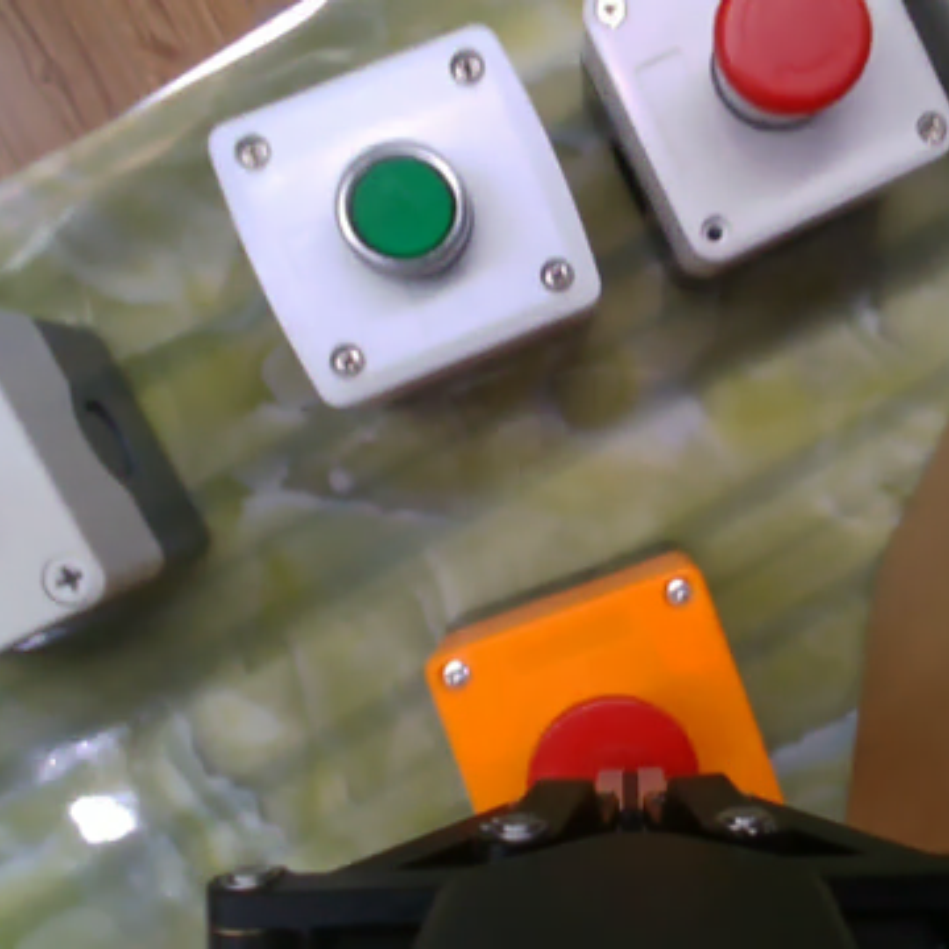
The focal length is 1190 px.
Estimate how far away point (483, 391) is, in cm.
35.0
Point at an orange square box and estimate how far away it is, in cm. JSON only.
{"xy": [602, 641], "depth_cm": 29.2}
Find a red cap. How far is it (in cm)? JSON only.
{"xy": [794, 43], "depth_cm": 25.6}
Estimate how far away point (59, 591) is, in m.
0.26
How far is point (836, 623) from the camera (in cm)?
35.9
